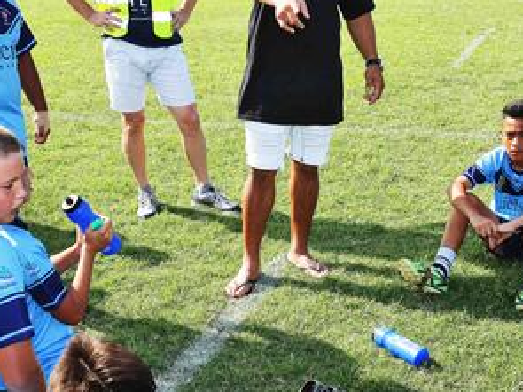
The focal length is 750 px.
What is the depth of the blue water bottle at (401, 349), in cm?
370.3
